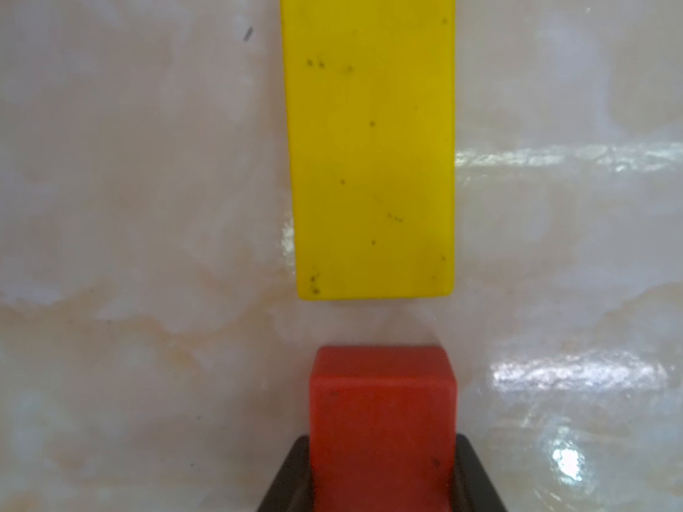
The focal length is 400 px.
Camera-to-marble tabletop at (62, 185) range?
Estimated at 0.093 m.
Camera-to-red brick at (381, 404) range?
Estimated at 0.081 m.
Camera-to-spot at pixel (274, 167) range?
Estimated at 0.087 m.
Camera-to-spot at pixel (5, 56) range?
Estimated at 0.088 m.
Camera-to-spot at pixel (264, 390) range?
Estimated at 0.100 m.
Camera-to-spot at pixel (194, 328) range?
Estimated at 0.098 m.
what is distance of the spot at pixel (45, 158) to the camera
0.092 m from the camera.
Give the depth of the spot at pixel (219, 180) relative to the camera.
0.089 m, roughly.
